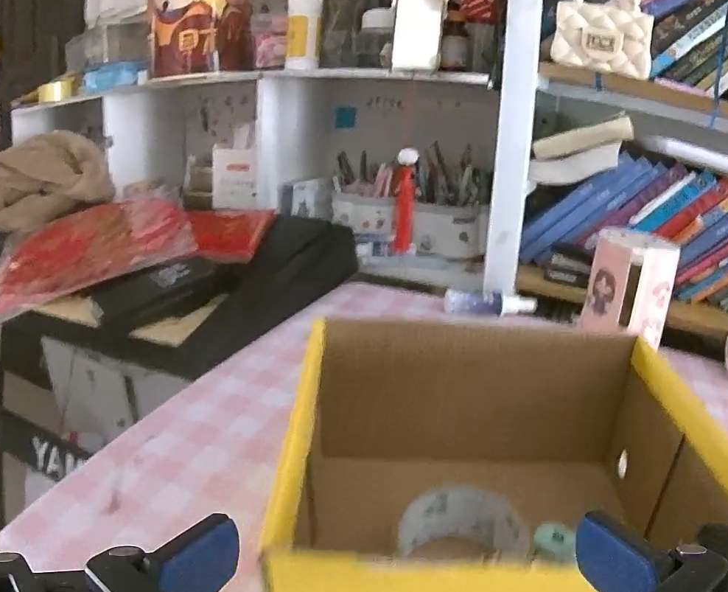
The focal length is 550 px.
### Tell me the distance from the camera to the spot at column 561, row 517.
A. 34.8 centimeters
B. 66.5 centimeters
C. 127.1 centimeters
D. 243.1 centimeters
A. 34.8 centimeters

### the depth at the spot at column 123, row 279?
A. 559.5 centimeters
B. 67.1 centimeters
C. 136.1 centimeters
D. 275.9 centimeters
B. 67.1 centimeters

### How far back from the lens is the spot at column 38, row 370?
A. 88.0 centimeters
B. 205.8 centimeters
C. 314.6 centimeters
D. 134.6 centimeters
D. 134.6 centimeters

